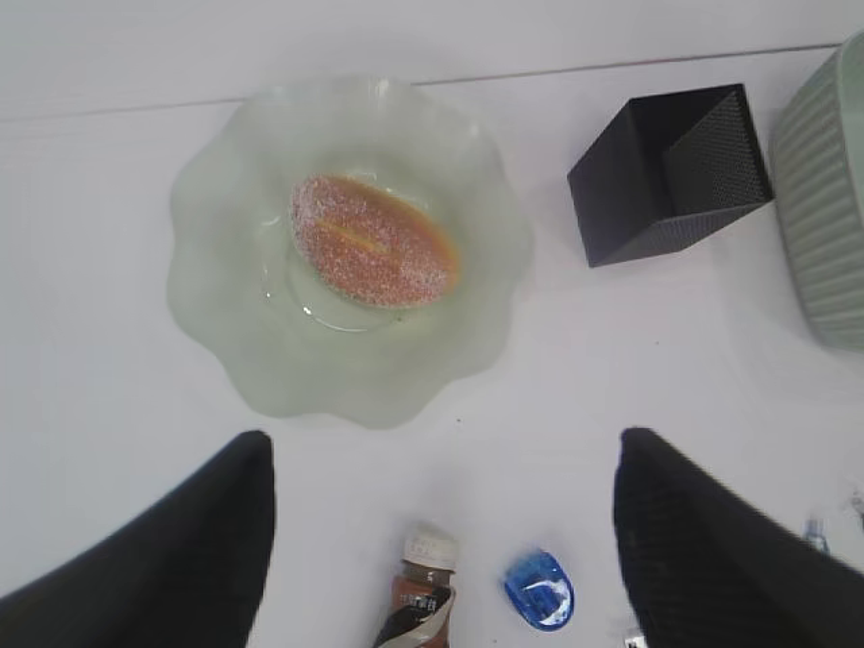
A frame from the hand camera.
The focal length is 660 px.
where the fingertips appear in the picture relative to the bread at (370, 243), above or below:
Below
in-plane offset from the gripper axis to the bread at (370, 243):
Left: 4 cm / down: 4 cm
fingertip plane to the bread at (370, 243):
27 cm
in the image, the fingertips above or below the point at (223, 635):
Above
